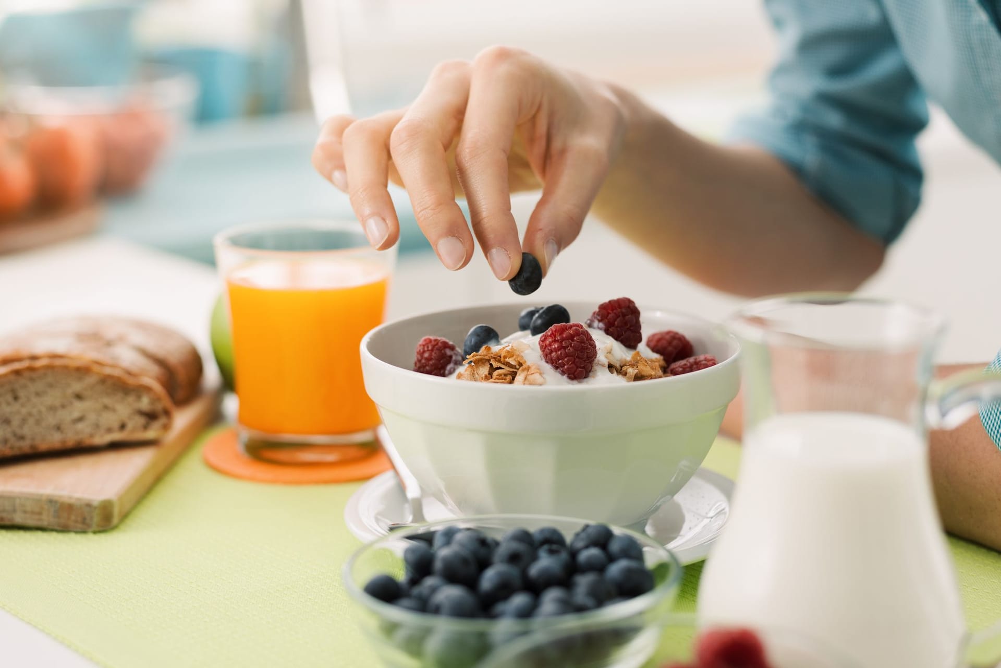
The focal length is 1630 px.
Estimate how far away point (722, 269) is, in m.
1.030
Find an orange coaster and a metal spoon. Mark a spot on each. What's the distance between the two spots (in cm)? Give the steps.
Orange coaster: at (285, 474), depth ≈ 75.0 cm
Metal spoon: at (403, 482), depth ≈ 68.6 cm
Difference in the image plane ≈ 5.8 cm
Depth difference = 75.0 - 68.6 = 6.4 cm
Distance = sqrt(difference in the image plane^2 + depth difference^2) = sqrt(5.8^2 + 6.4^2) = 8.6 cm
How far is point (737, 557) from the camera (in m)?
0.530
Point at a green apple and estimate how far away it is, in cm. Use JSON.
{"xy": [222, 342], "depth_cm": 83.4}
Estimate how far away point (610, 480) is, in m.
0.619
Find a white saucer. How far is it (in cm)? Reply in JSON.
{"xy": [666, 526], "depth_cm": 65.7}
